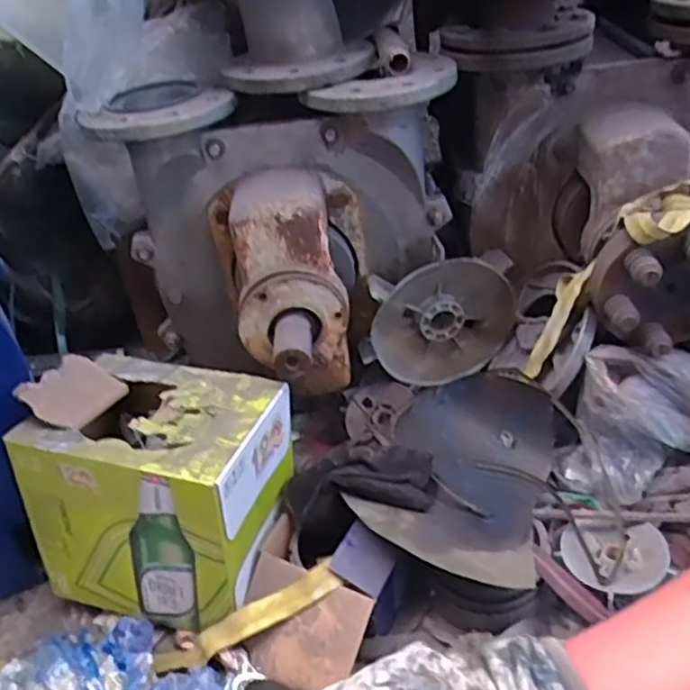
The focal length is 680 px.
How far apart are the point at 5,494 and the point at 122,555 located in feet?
0.640

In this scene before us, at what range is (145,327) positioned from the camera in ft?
4.449

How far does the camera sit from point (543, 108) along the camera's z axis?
3.241 feet

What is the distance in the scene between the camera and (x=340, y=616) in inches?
31.64

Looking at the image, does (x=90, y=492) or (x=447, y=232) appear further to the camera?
(x=447, y=232)

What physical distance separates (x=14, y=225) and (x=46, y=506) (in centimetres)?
61.7

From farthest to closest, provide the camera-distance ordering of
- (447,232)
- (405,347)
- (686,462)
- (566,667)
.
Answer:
(447,232)
(405,347)
(686,462)
(566,667)

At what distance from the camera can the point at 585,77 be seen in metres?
0.981

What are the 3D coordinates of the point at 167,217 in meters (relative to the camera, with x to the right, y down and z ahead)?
(-0.263, -0.189, 1.011)

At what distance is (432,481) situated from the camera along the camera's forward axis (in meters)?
0.904

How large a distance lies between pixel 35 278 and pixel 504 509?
966 mm

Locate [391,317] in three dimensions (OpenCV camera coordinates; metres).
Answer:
(0.072, -0.042, 1.051)

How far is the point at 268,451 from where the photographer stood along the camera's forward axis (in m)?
0.873

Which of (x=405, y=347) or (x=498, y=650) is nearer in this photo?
(x=498, y=650)

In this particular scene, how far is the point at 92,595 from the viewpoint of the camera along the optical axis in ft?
2.954

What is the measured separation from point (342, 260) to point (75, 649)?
62.2 cm

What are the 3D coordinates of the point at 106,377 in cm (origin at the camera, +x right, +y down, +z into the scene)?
(-31.7, 4.4, 90.7)

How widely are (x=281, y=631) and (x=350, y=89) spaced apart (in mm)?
681

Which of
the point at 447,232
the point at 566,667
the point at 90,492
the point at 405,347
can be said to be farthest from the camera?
the point at 447,232

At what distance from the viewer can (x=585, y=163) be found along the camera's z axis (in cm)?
95.4

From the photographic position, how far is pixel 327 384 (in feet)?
3.349

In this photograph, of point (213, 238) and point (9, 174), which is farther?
point (9, 174)

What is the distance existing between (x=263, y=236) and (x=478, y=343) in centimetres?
42.1
